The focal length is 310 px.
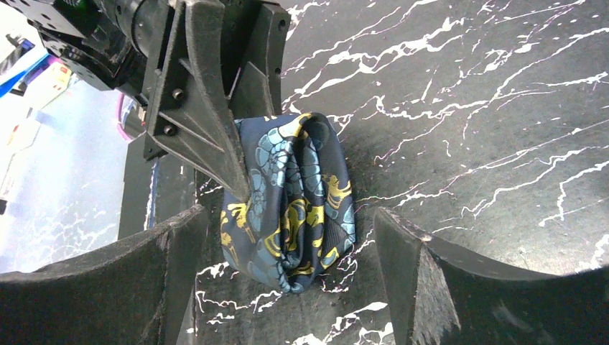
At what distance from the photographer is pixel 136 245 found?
93mm

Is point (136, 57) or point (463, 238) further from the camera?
point (136, 57)

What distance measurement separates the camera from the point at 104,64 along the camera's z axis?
0.323 m

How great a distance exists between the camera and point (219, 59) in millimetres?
182

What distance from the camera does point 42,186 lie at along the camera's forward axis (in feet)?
1.783

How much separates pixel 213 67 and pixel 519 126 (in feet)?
0.625

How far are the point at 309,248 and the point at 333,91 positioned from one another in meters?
0.148

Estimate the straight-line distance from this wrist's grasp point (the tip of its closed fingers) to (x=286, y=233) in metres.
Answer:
0.046

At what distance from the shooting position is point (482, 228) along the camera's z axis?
18.2cm

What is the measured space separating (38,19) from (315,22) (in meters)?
0.247

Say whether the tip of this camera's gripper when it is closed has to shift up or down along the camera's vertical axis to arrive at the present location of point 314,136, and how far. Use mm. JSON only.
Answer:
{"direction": "up", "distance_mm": 43}

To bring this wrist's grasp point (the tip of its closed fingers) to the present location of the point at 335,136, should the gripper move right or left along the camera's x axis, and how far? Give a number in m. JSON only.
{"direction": "right", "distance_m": 0.028}

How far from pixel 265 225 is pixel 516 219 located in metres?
0.143

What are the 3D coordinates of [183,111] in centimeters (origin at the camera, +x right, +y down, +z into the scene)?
(-8.0, -4.2, 20.5)

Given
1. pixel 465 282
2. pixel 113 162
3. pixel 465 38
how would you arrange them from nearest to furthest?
pixel 465 282 → pixel 465 38 → pixel 113 162

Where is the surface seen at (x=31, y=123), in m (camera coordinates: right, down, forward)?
(-0.621, -0.119, 0.700)

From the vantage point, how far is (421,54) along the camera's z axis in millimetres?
250

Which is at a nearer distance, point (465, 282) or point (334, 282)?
point (465, 282)

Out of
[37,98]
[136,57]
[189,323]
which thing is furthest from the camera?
[37,98]

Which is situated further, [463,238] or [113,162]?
[113,162]

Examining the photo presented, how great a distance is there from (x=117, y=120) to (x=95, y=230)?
18.5 cm

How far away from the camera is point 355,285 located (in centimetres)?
20.6

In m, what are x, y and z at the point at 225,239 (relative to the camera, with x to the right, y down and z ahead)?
(-0.056, 0.045, 0.217)

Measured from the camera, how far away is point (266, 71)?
21.8 cm

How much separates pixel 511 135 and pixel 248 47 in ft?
0.607

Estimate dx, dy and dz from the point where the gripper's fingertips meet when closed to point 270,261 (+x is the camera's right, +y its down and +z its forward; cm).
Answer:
(-1.2, 3.2, 3.0)

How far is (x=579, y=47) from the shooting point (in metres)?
0.193
